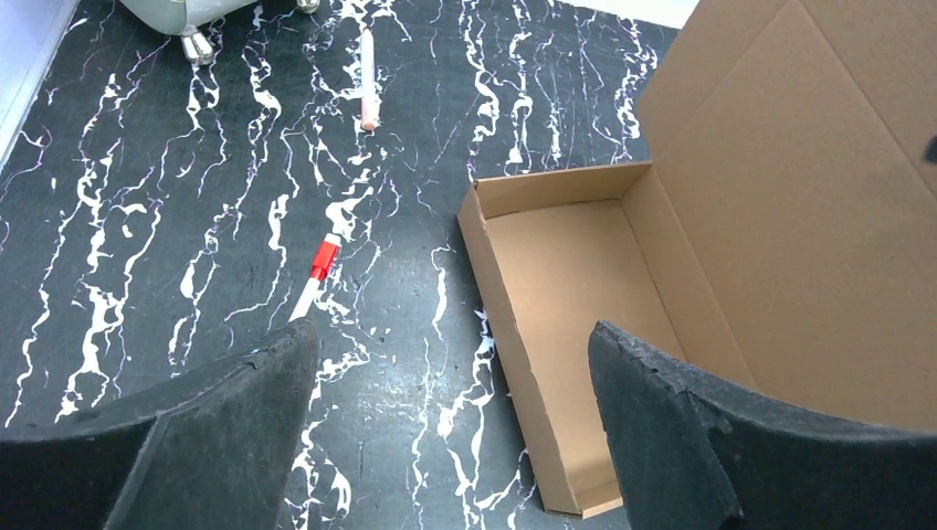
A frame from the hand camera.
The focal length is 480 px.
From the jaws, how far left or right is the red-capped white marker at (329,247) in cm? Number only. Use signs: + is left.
10.3
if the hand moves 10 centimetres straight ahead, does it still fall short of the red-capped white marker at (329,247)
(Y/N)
Y
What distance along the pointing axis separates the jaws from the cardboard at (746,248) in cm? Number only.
15.3
